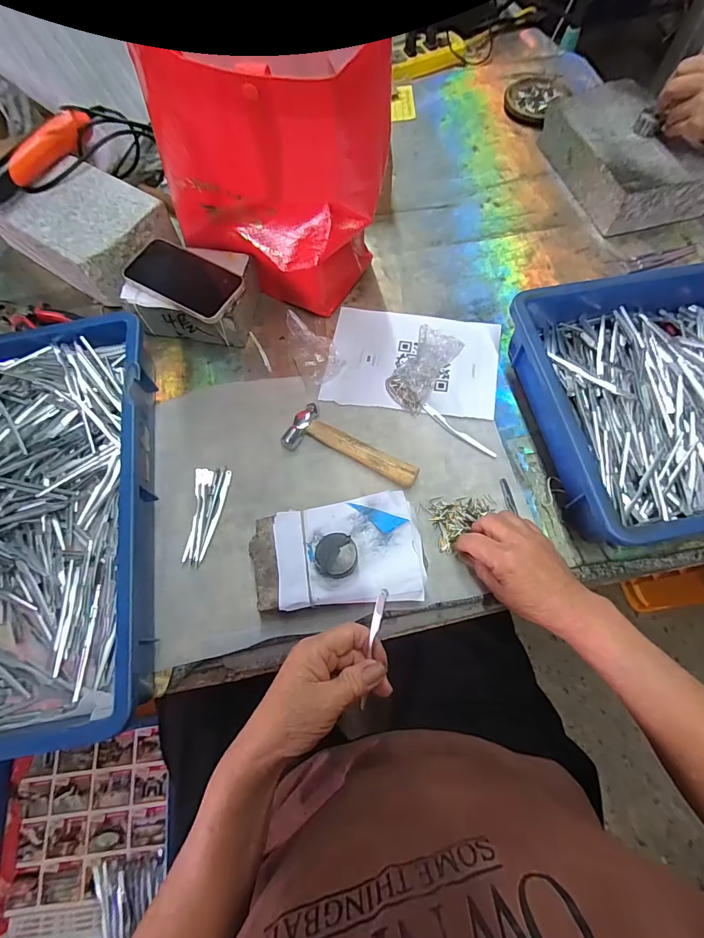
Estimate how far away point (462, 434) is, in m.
0.481
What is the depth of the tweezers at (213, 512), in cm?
45.6
